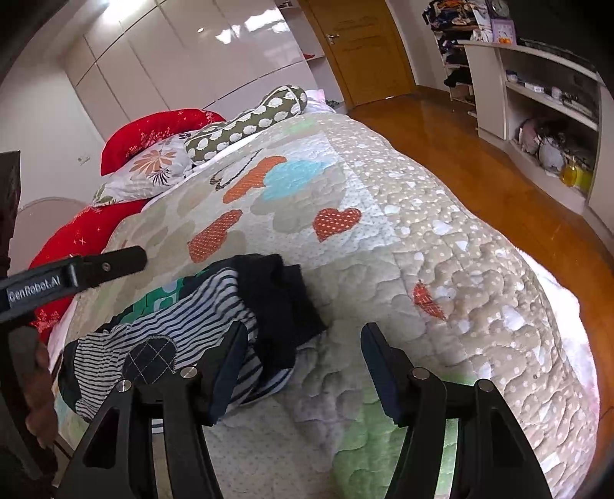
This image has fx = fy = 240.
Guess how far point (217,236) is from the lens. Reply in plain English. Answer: Along the camera's viewing axis, point (217,236) is 27.8 cm out.
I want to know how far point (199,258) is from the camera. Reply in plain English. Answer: From the lens, point (199,258) is about 26.5 cm away.
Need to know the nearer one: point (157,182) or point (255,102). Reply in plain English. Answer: Between point (157,182) and point (255,102), the one that comes first in depth is point (157,182).
